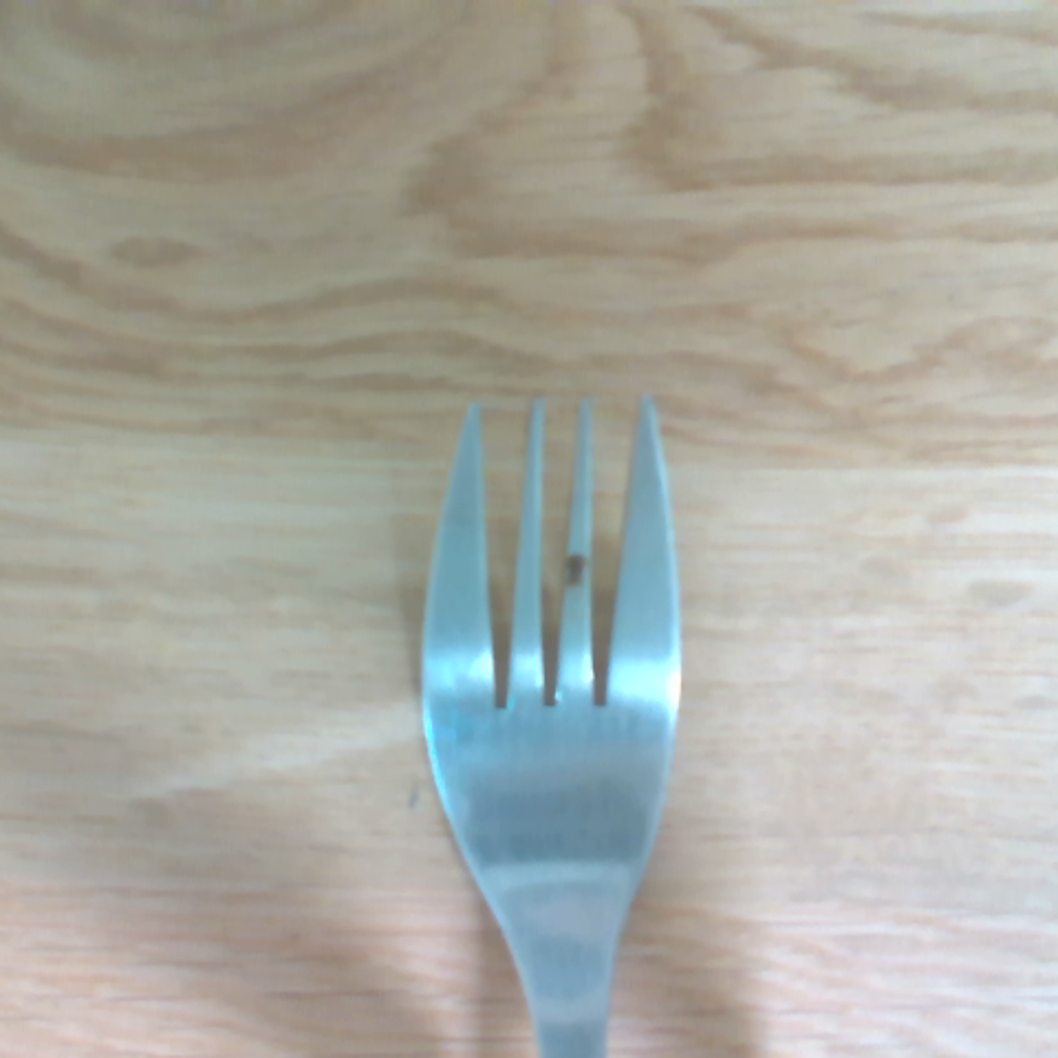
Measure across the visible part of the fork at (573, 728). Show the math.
True size ≈ 3.0 cm
Endpoints: (426, 728), (673, 728)
Apparent size = 673 − 426 = 247 px
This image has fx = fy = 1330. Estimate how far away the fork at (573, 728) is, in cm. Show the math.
Depth = focal length × true size ÷ apparent size = 1330 × 3.0 ÷ 247 = 16.2 cm
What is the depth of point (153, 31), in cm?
16.4
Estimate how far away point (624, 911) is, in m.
0.16
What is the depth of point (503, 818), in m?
0.16
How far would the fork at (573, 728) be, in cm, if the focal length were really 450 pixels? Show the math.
Depth = focal length × true size ÷ apparent size = 450 × 3.0 ÷ 247 = 5.5 cm
